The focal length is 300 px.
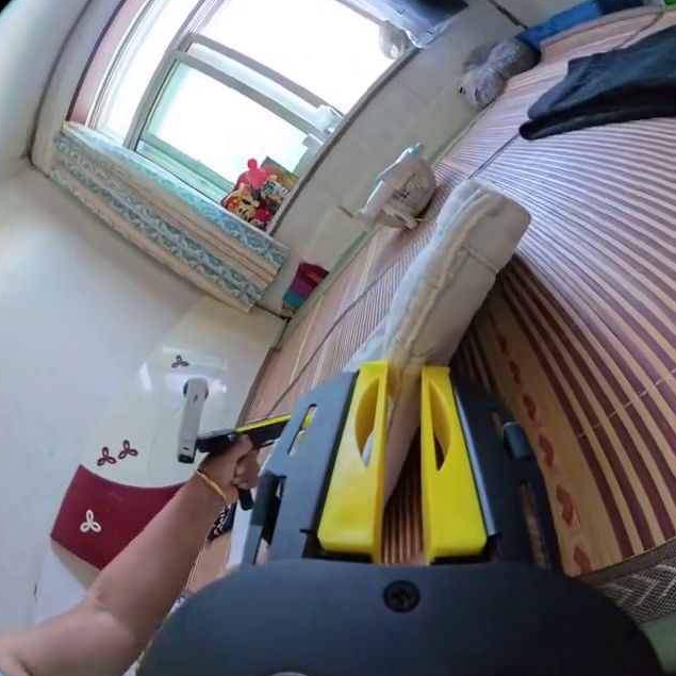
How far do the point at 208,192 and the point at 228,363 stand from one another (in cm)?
162.0

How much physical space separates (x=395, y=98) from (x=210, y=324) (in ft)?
7.362

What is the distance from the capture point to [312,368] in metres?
1.113

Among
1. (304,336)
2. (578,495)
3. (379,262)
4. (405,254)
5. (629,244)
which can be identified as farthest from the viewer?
(304,336)

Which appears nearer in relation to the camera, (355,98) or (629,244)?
(629,244)

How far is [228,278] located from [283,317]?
0.659m

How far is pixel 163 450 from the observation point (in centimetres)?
156.1

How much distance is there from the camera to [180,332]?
2.292m

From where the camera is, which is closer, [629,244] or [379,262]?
[629,244]

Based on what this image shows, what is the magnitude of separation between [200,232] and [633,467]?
2832 millimetres

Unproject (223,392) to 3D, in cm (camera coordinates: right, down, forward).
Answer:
(-83.5, 36.9, 208.0)

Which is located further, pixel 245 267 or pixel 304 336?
pixel 245 267

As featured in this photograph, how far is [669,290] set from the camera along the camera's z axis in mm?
131

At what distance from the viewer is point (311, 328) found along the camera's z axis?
5.656 feet

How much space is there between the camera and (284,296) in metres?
2.796

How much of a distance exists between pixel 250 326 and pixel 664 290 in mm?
2741

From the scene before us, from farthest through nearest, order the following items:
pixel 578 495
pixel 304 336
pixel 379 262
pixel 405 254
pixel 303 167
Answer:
pixel 303 167 → pixel 304 336 → pixel 379 262 → pixel 405 254 → pixel 578 495

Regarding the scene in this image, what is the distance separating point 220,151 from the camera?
98.33 inches

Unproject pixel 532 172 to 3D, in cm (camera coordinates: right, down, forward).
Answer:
(33.8, -31.7, 42.6)

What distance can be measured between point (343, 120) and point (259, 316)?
1.792 m

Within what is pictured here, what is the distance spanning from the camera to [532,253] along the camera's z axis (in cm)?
31.8

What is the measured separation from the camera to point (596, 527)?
0.114m

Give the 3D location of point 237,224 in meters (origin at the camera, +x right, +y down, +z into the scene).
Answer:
(-0.863, -0.947, 2.403)
